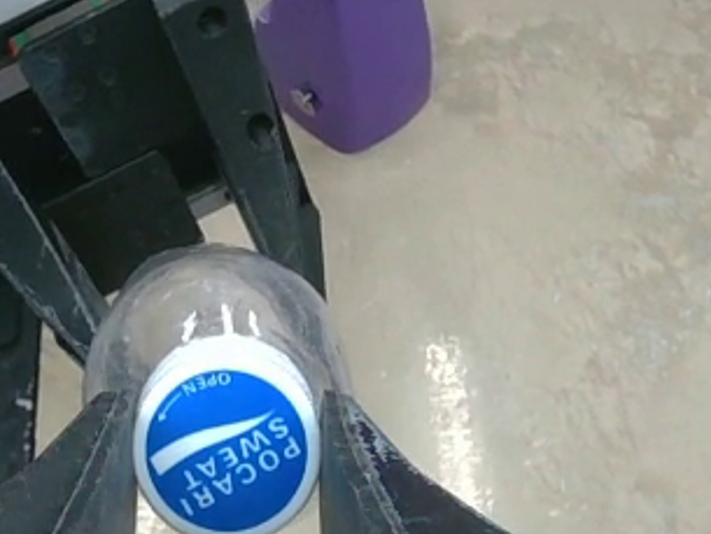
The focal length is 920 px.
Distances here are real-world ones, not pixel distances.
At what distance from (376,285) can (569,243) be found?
124 millimetres

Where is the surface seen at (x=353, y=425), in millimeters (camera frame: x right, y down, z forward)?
(-1, 22, 129)

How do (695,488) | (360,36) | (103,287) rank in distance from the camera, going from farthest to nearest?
(360,36), (695,488), (103,287)

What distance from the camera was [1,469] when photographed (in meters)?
0.52

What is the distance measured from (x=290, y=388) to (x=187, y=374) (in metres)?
0.01

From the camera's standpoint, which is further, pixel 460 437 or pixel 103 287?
pixel 460 437

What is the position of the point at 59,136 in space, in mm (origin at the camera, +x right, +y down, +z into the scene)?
(-86, -38, 260)

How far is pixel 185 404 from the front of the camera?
0.418 feet

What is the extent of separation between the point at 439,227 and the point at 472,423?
13.5 cm

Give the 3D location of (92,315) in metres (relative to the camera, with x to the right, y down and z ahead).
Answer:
(-0.073, 0.014, 0.247)

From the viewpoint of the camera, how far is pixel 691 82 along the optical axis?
0.66m

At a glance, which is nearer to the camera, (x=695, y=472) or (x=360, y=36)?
(x=695, y=472)

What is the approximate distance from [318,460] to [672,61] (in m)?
0.61

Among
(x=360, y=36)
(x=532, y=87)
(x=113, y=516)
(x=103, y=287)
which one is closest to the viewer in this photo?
(x=113, y=516)

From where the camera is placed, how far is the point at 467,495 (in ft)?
1.68

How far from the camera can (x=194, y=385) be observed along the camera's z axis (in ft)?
0.42

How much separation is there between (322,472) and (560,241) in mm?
486

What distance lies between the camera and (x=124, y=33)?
0.24m

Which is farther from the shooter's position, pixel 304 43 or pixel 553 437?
pixel 304 43

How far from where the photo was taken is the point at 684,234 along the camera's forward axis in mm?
597

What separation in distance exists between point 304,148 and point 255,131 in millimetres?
391

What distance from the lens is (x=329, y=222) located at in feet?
2.00

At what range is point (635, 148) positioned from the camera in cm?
63.3
